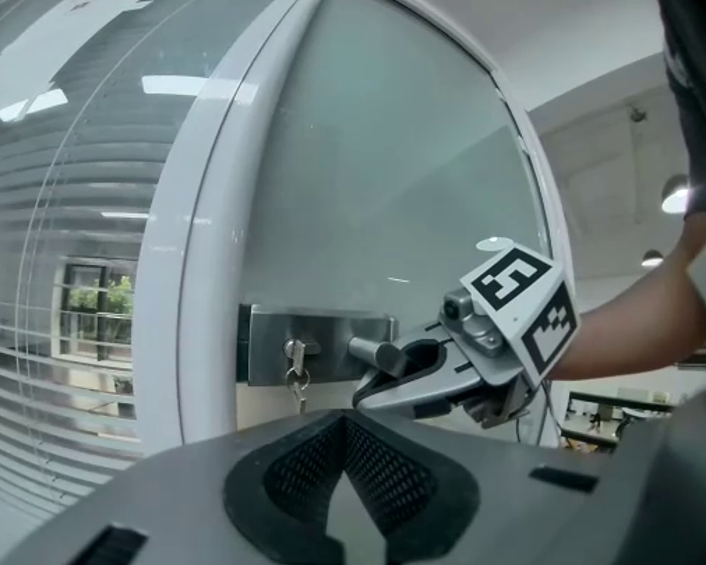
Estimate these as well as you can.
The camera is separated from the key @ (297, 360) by 171 mm.
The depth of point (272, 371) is 162 mm.
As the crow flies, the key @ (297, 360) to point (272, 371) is 24 mm.
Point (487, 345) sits 141 mm from the camera.
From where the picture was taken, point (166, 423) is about 90 mm away.
